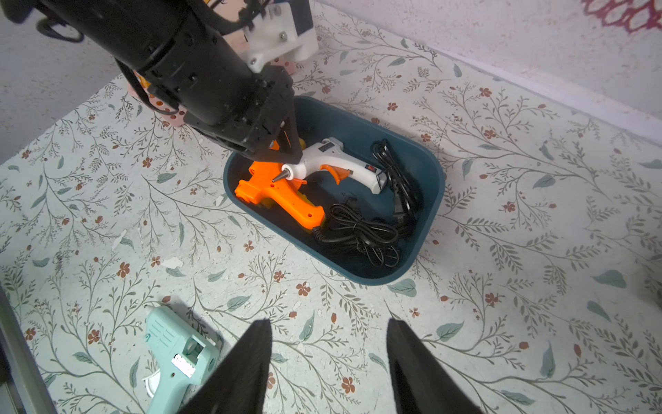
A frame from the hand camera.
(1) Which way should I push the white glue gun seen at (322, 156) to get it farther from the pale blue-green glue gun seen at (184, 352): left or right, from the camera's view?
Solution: right
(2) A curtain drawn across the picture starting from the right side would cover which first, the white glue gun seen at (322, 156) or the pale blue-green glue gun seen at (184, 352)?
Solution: the white glue gun
